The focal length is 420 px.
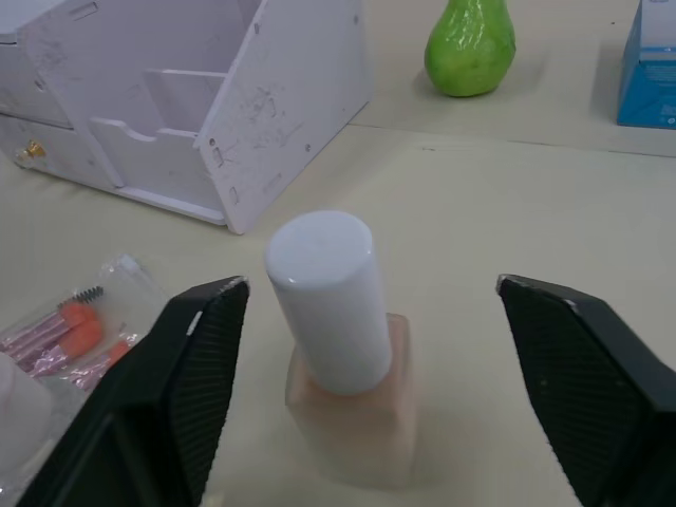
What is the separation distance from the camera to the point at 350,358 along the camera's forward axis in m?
0.100

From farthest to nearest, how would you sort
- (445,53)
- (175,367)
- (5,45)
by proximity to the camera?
(445,53) > (5,45) > (175,367)

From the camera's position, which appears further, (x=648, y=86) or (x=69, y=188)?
(x=69, y=188)

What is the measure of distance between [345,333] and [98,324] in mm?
191

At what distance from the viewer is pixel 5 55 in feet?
0.834

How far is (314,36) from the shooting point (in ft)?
0.904

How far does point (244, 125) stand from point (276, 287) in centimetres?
18.0

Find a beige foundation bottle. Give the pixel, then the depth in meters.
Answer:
(338,350), 0.097 meters

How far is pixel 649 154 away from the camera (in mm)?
252

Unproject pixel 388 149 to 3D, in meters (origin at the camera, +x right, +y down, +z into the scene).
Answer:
(0.033, -0.072, 0.305)

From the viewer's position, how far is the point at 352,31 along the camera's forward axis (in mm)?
313

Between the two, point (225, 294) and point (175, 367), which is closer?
point (175, 367)

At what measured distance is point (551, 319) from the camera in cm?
8.0

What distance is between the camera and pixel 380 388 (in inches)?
4.35

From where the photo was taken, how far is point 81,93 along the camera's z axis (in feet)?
0.875

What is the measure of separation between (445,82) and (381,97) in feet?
0.197

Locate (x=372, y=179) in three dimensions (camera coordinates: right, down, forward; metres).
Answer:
(0.020, -0.046, 0.283)

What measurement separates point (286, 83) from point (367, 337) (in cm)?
21.3
